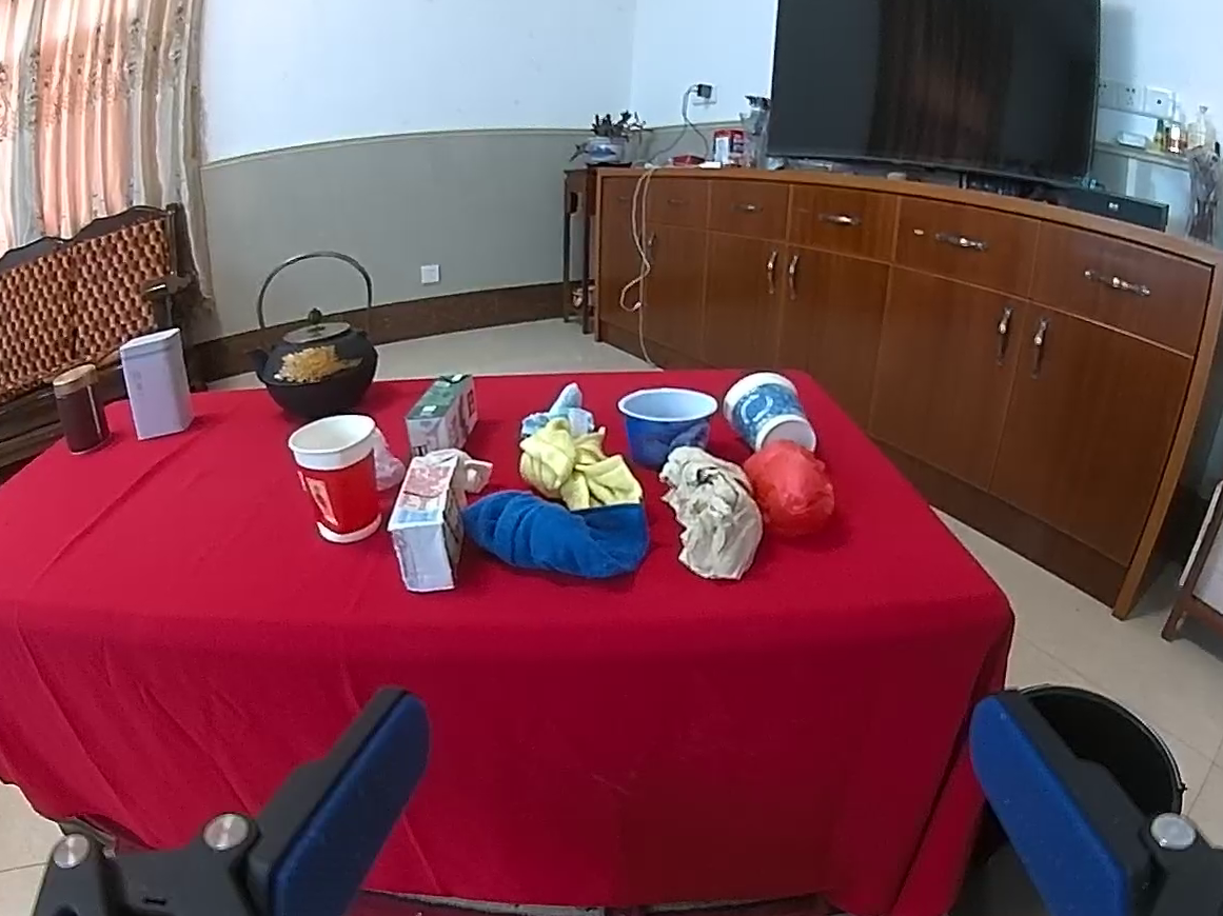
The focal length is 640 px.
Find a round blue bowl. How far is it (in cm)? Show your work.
Pixel: (666, 424)
Edge pixels: (626, 435), (713, 414)
Span in pixels = √((713 − 626)² + (435 − 414)²) = 89 px
Real span ≈ 7.7 cm
Depth = focal length × real span ÷ span in pixels = 640 × 7.7 ÷ 89 = 55.4 cm
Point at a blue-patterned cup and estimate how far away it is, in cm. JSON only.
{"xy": [768, 414], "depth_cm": 55.7}
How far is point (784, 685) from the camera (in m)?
0.400
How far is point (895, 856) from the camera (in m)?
0.490
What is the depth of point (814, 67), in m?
1.712
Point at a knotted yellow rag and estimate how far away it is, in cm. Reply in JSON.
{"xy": [573, 466], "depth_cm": 48.2}
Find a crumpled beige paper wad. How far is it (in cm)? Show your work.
Pixel: (713, 524)
Edge pixels: (677, 521), (755, 501)
Span in pixels = √((755 − 677)² + (521 − 501)²) = 81 px
Real span ≈ 5.4 cm
Depth = focal length × real span ÷ span in pixels = 640 × 5.4 ÷ 81 = 42.7 cm
